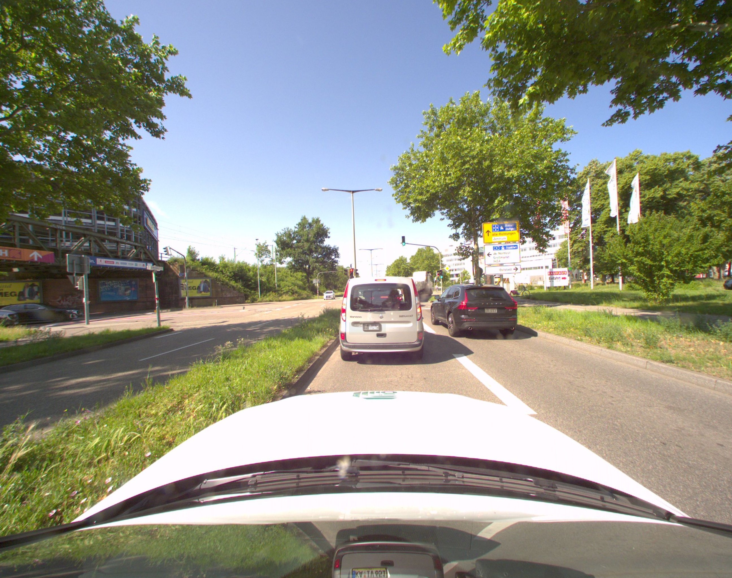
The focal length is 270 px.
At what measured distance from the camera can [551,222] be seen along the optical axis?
14.3 m

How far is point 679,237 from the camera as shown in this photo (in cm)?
1455

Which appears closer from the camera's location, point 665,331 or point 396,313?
point 396,313

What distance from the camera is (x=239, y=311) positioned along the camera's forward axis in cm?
2624

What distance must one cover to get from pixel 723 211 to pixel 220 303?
167 feet

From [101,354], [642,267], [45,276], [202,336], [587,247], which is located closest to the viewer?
[101,354]

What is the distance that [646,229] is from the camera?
15132 mm

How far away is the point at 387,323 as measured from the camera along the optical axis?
5.42 meters

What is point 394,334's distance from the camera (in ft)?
17.7

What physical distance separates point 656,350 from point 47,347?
15.4 m

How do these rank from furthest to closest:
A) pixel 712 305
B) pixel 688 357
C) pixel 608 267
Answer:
pixel 608 267
pixel 712 305
pixel 688 357

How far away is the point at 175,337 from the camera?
11040 millimetres

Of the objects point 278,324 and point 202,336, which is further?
point 278,324

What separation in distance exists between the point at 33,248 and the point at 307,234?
4897 centimetres

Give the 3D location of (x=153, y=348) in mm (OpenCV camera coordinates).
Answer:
(-7040, 1948, 8870)

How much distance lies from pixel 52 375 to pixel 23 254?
2834 centimetres

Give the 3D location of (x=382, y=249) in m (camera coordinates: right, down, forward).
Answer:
(2.44, -8.34, 60.42)

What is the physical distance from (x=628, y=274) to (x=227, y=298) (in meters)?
44.5

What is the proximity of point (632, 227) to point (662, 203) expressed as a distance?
123 feet

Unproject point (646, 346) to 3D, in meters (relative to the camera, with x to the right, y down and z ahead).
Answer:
(5.76, 1.22, 5.73)

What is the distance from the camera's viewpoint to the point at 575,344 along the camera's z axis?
22.2 ft

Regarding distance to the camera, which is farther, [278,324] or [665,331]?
[278,324]

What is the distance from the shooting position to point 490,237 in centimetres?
1540
